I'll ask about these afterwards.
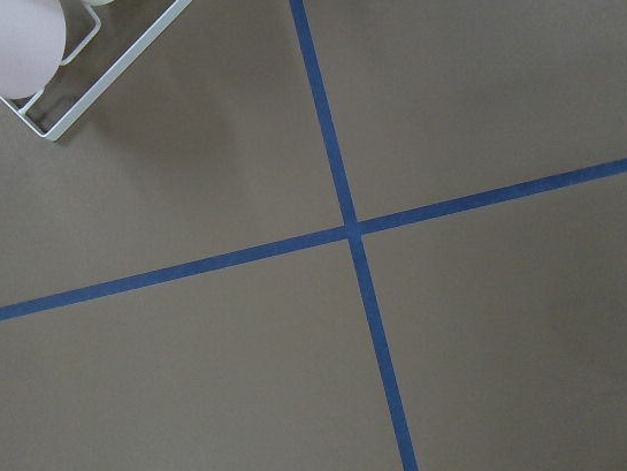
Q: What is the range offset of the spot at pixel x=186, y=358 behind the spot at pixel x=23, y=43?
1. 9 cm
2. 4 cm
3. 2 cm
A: 1
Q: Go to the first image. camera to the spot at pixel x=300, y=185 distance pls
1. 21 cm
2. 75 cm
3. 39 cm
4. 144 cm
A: 3
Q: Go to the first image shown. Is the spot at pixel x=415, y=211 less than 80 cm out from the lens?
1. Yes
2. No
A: 1
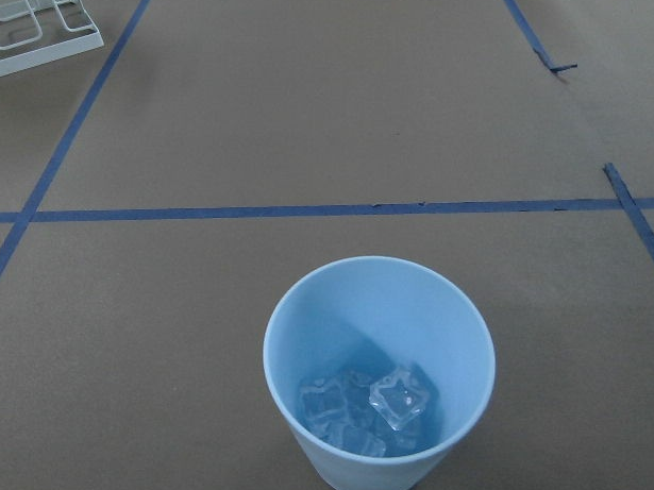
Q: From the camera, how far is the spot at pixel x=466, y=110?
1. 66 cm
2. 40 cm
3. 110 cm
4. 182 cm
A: 2
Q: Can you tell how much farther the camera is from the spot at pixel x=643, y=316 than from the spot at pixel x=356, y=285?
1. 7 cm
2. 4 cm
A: 1
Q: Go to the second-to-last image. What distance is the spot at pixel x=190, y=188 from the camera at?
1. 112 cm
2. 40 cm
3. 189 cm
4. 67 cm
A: 2
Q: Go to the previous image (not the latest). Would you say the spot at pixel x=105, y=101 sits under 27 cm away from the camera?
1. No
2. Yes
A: 1
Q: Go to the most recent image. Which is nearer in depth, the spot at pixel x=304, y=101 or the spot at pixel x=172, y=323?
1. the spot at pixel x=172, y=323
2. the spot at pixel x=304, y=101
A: 1
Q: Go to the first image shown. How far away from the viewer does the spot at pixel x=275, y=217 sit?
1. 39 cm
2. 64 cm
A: 1
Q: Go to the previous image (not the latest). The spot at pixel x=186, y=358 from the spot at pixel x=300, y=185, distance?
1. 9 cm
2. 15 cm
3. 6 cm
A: 2
